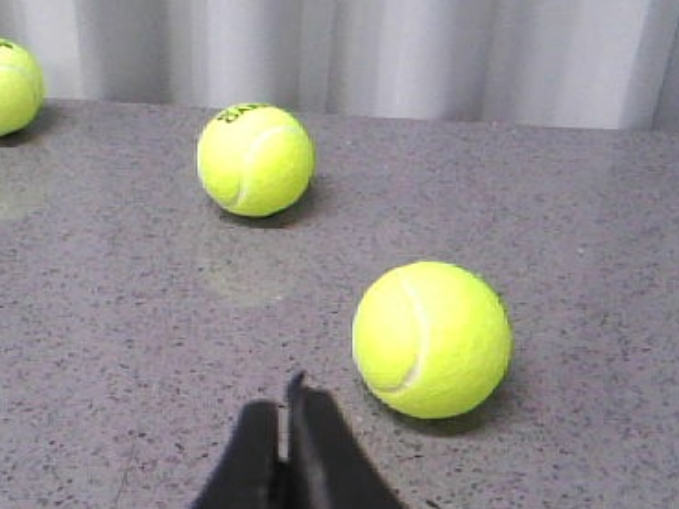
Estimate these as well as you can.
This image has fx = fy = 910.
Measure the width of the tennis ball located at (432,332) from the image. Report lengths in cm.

6.6 centimeters

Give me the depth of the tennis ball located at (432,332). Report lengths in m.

0.367 meters

